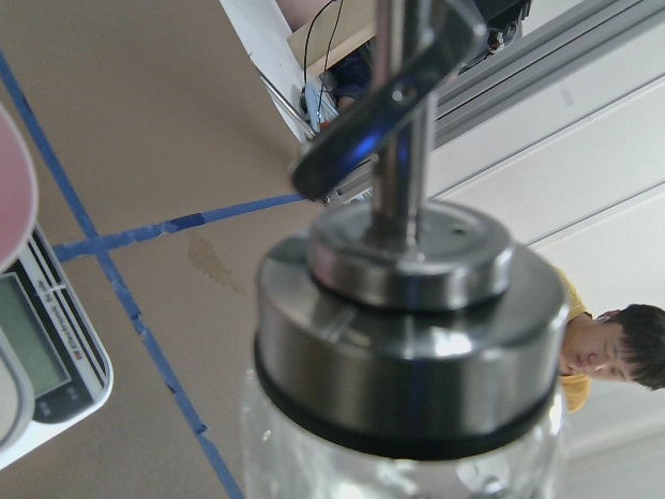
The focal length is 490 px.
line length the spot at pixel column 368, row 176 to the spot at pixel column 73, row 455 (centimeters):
46.3
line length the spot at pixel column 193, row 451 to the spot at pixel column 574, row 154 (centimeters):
237.4
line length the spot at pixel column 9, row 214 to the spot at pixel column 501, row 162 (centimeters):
244.1
